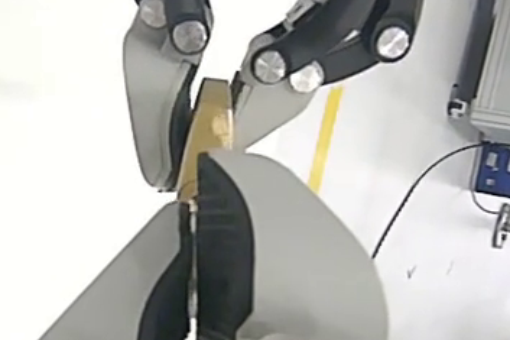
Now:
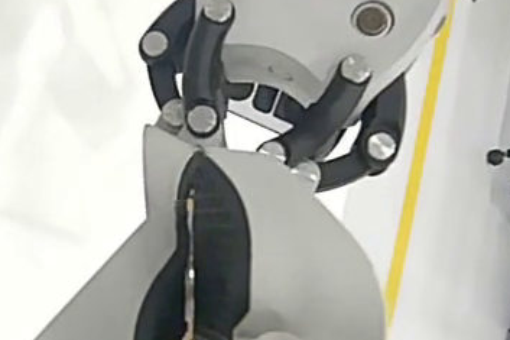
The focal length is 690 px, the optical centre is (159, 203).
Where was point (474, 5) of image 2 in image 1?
out of view
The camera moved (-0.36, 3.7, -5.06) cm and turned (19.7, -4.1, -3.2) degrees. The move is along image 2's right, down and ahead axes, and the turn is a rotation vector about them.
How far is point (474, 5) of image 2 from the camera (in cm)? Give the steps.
In image 1: out of view, so can't triangulate
Depth by eye: about 261.7 cm
